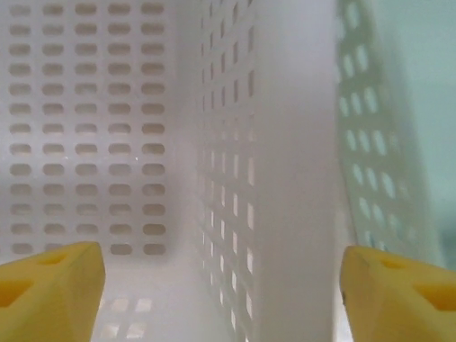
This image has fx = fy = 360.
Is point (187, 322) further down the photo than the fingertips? yes
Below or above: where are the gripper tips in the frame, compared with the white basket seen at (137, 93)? below
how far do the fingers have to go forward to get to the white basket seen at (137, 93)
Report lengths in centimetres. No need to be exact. 9
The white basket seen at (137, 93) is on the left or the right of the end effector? left
